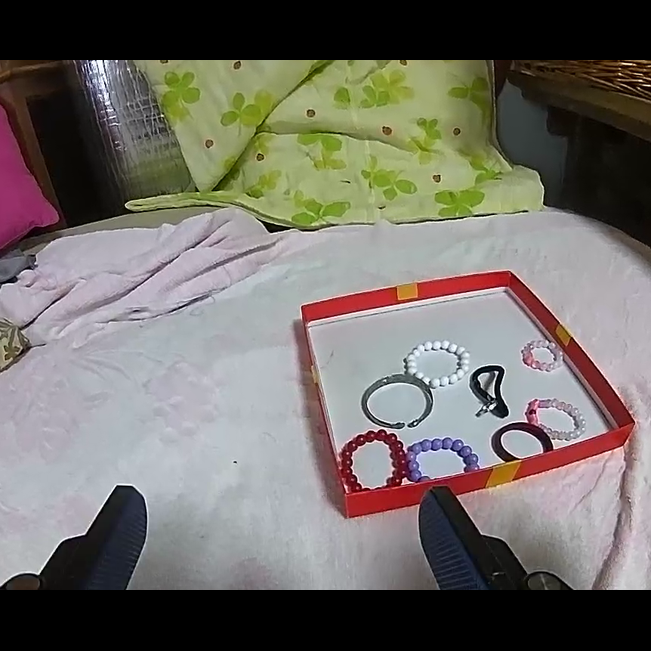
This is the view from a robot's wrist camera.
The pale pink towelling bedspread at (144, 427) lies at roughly 43.4 cm from the camera.
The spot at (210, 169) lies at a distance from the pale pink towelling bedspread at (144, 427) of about 68.8 cm.
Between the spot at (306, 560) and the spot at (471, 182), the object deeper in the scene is the spot at (471, 182).
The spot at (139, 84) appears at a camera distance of 93.9 cm.
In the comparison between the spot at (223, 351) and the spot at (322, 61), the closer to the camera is the spot at (223, 351).
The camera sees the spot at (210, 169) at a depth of 95.3 cm.
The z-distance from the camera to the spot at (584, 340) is 47.9 cm.
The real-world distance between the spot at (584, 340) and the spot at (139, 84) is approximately 104.6 cm.
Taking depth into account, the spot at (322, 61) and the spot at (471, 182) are 41.0 cm apart.
